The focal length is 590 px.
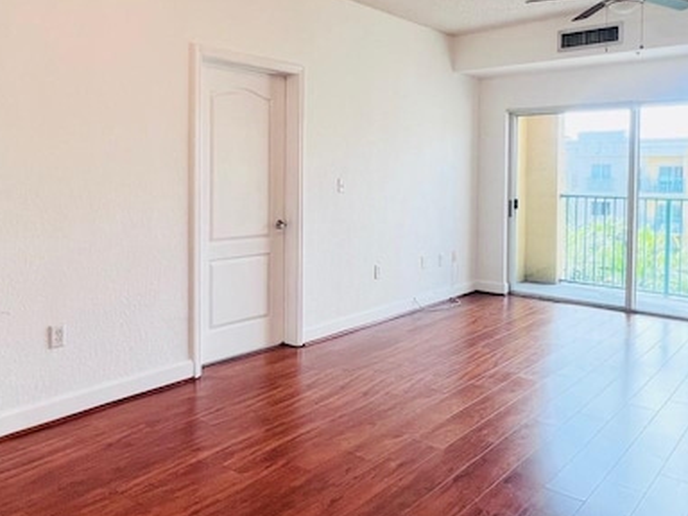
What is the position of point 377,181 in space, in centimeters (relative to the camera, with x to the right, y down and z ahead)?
(29, -68, 510)

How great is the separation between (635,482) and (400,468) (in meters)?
0.99

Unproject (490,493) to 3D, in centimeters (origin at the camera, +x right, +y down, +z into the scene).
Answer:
(59, 95, 254)

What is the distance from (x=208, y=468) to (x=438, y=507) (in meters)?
1.01

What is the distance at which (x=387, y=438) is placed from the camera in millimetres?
3021

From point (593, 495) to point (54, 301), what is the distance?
2.68 metres

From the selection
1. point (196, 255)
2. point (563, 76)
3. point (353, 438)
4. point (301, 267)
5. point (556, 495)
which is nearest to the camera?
point (556, 495)

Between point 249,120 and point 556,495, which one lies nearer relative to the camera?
point 556,495

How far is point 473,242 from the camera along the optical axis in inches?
257

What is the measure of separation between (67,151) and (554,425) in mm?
2903

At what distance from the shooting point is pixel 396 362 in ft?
13.7

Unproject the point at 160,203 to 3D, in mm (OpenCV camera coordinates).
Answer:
(-1092, -332, 3449)

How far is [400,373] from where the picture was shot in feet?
13.0

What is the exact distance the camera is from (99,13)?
3.02 metres

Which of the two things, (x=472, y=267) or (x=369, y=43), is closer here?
(x=369, y=43)

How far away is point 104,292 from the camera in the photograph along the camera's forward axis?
129 inches

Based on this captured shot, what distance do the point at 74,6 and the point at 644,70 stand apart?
188 inches

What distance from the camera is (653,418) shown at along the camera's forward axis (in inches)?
129

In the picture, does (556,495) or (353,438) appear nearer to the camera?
(556,495)

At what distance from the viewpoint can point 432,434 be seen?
3065 mm

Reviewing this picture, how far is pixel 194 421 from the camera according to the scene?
3.18 m

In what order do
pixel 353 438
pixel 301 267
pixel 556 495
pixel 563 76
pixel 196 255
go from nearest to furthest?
pixel 556 495
pixel 353 438
pixel 196 255
pixel 301 267
pixel 563 76

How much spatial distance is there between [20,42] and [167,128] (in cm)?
90
